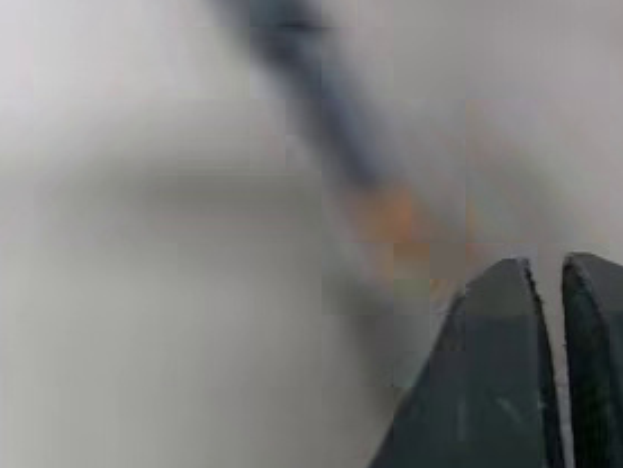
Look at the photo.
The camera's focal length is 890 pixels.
Input: what is distance of the spot at 102,403 to the camera
Output: The camera is separated from the spot at 102,403 by 130 mm.
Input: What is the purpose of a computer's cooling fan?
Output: It moves air through the computer to carry heat away from its components.
Input: Along the viewing direction, how far away is the spot seen at 275,25?
Output: Looking through the camera, the spot seen at 275,25 is about 138 mm away.
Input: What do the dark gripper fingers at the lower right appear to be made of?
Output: Plastic or rubber
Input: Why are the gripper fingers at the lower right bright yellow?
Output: They are dark grey, not yellow.
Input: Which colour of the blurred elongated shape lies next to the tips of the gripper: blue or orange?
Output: Orange
Input: Who is nearer to the camera, the spot at 394,95 or the spot at 450,374?
Output: From the camera's viewpoint, the closer of the spot at 394,95 and the spot at 450,374 is the spot at 450,374.
